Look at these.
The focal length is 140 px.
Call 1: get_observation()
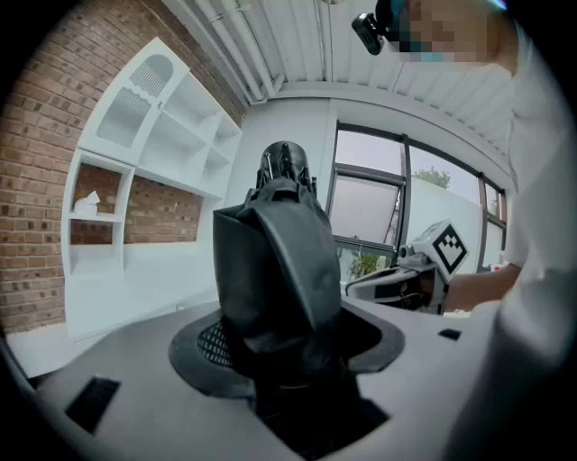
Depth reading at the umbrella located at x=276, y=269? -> 0.07 m
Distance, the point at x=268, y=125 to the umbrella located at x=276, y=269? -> 1.87 m
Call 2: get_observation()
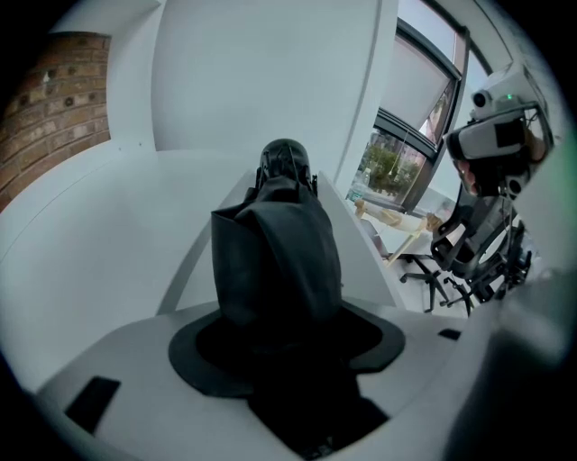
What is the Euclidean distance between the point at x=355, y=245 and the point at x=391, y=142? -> 1.31 m
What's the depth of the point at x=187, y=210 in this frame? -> 0.11 m
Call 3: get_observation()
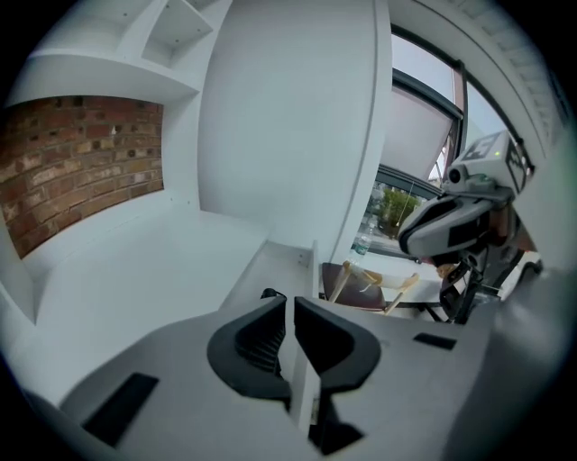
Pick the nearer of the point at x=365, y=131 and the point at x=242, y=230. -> the point at x=242, y=230
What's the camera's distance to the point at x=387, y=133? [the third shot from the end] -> 1.38 m
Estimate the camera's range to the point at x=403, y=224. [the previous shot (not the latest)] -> 0.36 m
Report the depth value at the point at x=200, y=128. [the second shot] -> 0.50 m
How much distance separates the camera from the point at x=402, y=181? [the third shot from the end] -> 1.30 m
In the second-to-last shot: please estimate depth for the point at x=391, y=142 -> 0.87 m
